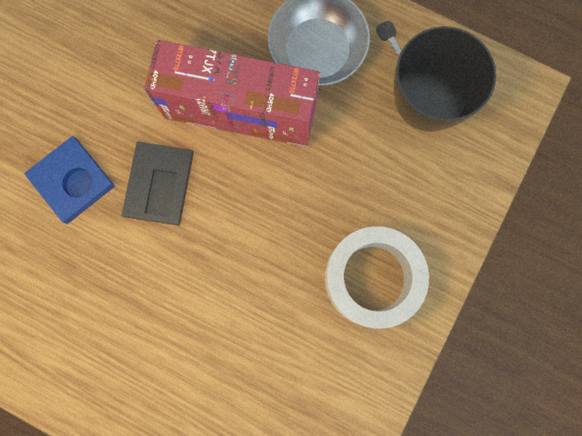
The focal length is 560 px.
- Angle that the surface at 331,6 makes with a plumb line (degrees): 38
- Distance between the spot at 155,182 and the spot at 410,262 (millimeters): 318
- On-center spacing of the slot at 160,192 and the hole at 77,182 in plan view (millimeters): 100
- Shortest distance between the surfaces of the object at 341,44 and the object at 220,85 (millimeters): 7
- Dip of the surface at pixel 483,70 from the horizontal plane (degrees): 84
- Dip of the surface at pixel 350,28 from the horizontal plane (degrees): 45
